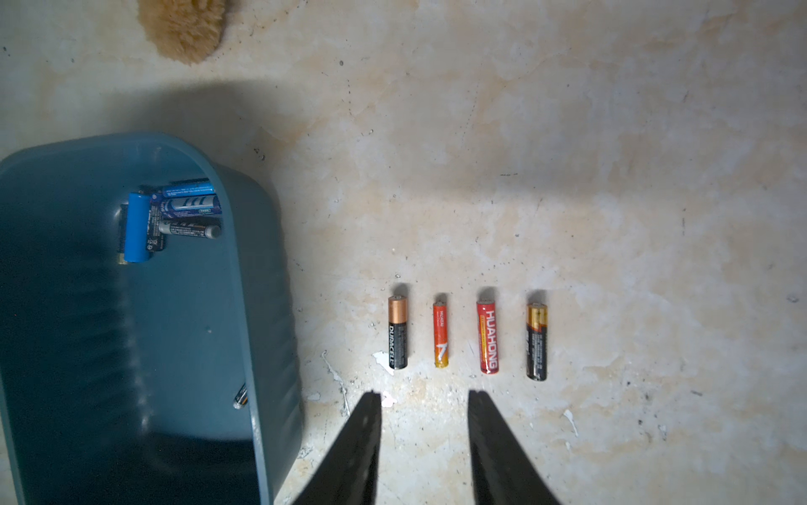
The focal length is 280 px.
how far in front of the tool tip is the orange battery @ [441, 311], along the approach
No need to be exact. Say it as you would aloud.
Ten centimetres.
Is my end effector aligned on the black-and-copper battery @ [396, 300] inside 2 centimetres? Answer yes or no.
No.
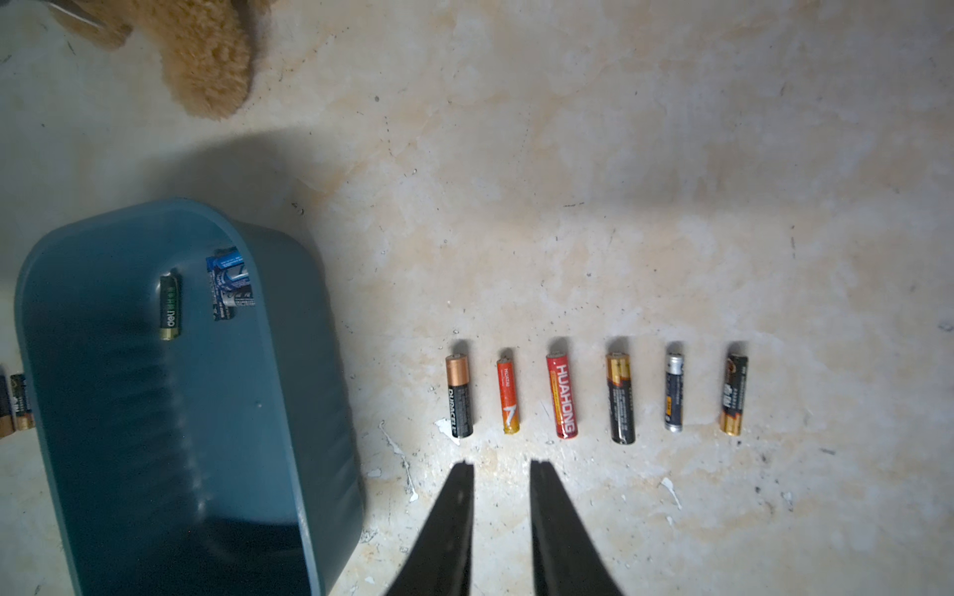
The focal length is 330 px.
how far in front of the tool tip is the black-green battery, along the approach
No need to be exact. Say it as you would aloud.
Fifteen centimetres.
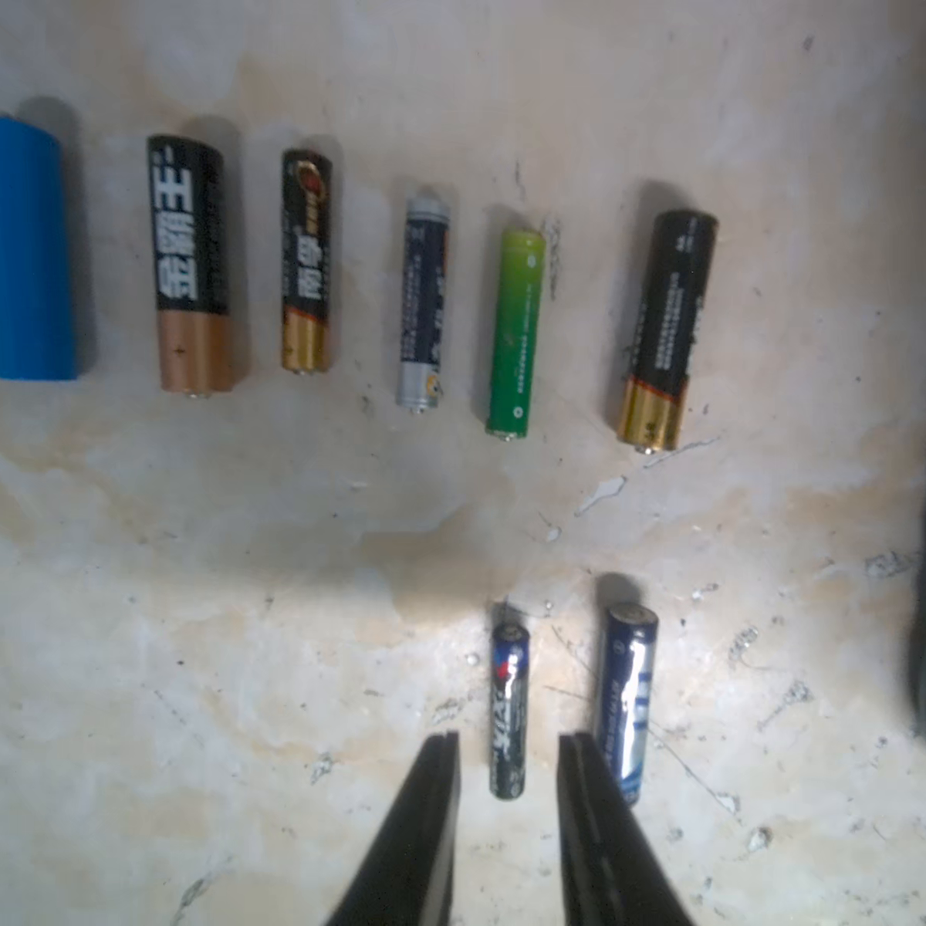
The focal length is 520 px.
how far in front of the tool tip is the blue battery @ [18, 156], along the approach
No need to be exact. Say it as you would aloud.
Six centimetres.
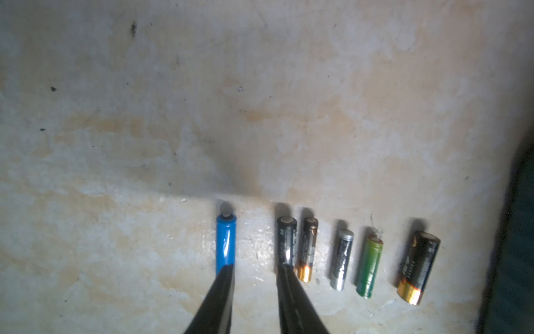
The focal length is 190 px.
how far in front of the tool tip is the blue battery, along the approach
No need to be exact. Say it as you would aloud.
Three centimetres.
